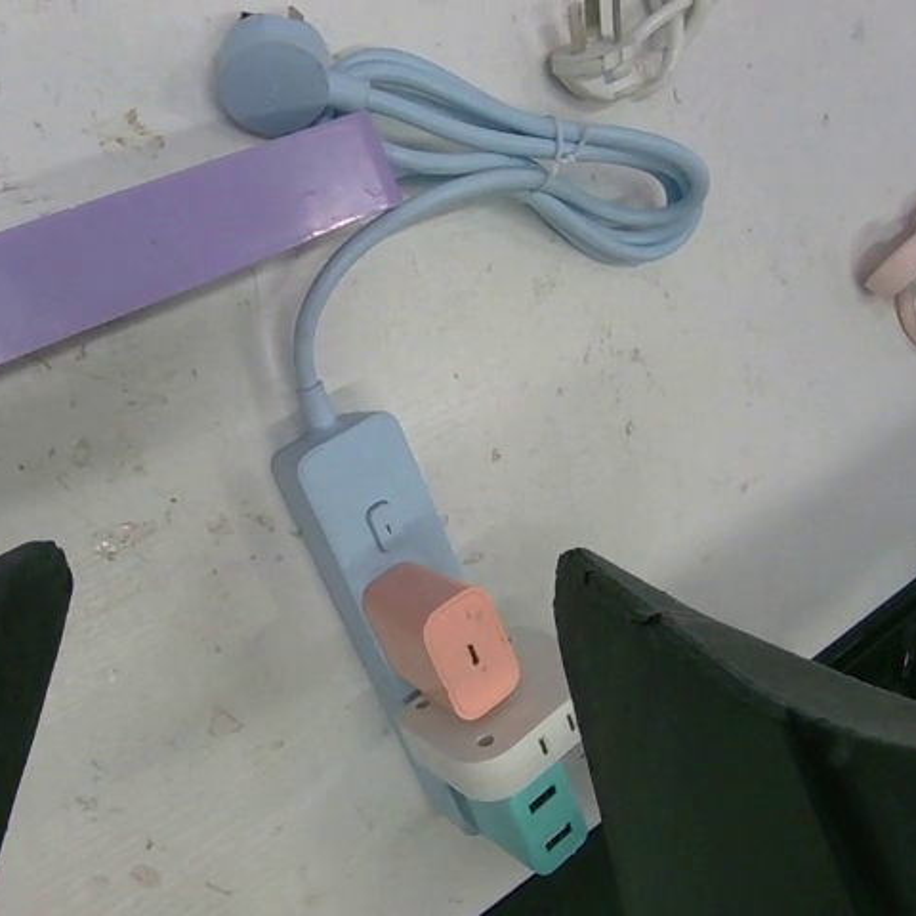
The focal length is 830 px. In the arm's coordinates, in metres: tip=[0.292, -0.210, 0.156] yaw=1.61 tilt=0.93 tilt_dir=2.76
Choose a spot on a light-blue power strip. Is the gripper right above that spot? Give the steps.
Light-blue power strip: at (344, 468)
Spot straight below the gripper: (119, 494)
Offset right in the picture ≈ 0.071 m
Offset up in the picture ≈ 0.008 m
Picture right, in the arm's axes = (cos(yaw), sin(yaw)) = (cos(1.61), sin(1.61)) = (-0.039, 0.999)
Picture up, in the arm's axes = (-sin(yaw), cos(yaw)) = (-0.999, -0.039)
Move = offset right * picture right + offset up * picture up = 0.071 * (-0.039, 0.999) + 0.008 * (-0.999, -0.039) = (-0.011, 0.071) m
Goal = tip + move = (0.292, -0.210) + (-0.011, 0.071) = (0.281, -0.139) m
Length of the move = sqrt((-0.011)^2 + 0.071^2) = 0.072 m
Lined up (within 0.02 m)? 0.072 >= 0.02, so no
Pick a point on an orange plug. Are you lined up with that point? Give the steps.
Orange plug: at (443, 638)
Spot straight below the gripper: (119, 494)
Offset right in the picture ≈ 0.085 m
Offset up in the picture ≈ -0.043 m
Picture right, in the arm's axes = (cos(yaw), sin(yaw)) = (cos(1.61), sin(1.61)) = (-0.039, 0.999)
Picture up, in the arm's axes = (-sin(yaw), cos(yaw)) = (-0.999, -0.039)
Move = offset right * picture right + offset up * picture up = 0.085 * (-0.039, 0.999) + (-0.043) * (-0.999, -0.039) = (0.040, 0.087) m
Goal = tip + move = (0.292, -0.210) + (0.040, 0.087) = (0.332, -0.123) m
Length of the move = sqrt(0.040^2 + 0.087^2) = 0.096 m
Lined up (within 0.02 m)? 0.096 >= 0.02, so no
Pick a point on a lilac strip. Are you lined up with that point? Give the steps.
Lilac strip: at (124, 239)
Spot straight below the gripper: (119, 494)
Offset right in the picture ≈ -0.010 m
Offset up in the picture ≈ 0.074 m
Picture right, in the arm's axes = (cos(yaw), sin(yaw)) = (cos(1.61), sin(1.61)) = (-0.039, 0.999)
Picture up, in the arm's axes = (-sin(yaw), cos(yaw)) = (-0.999, -0.039)
Move = offset right * picture right + offset up * picture up = -0.010 * (-0.039, 0.999) + 0.074 * (-0.999, -0.039) = (-0.074, -0.013) m
Goal = tip + move = (0.292, -0.210) + (-0.074, -0.013) = (0.218, -0.223) m
Length of the move = sqrt((-0.074)^2 + (-0.013)^2) = 0.075 m
Lined up (within 0.02 m)? 0.075 >= 0.02, so no
